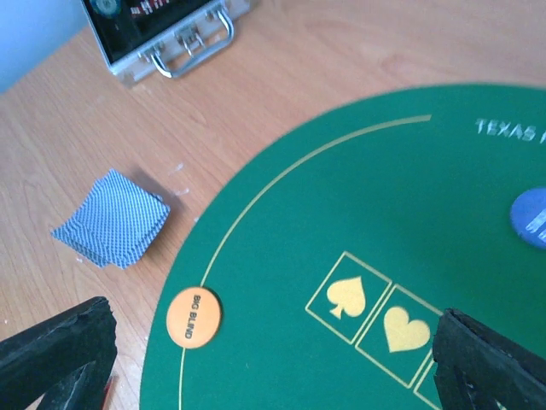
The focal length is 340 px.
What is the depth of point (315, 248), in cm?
27.7
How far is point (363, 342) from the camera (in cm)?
24.0
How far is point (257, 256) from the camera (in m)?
0.288
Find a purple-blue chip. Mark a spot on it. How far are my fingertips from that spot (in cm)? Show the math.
Where the fingertips would meet: pixel (277, 317), depth ≈ 9.6 cm
Purple-blue chip: pixel (531, 218), depth ≈ 24.0 cm
Ahead = object depth − fingertip depth = 24.0 − 9.6 = 14.4 cm
Right of the fingertips ≈ 18.6 cm
Down from the fingertips ≈ -2.2 cm
Total distance = √(ahead² + right² + down²) = √(14.4² + 18.6² + (-2.2)²) = 23.6 cm
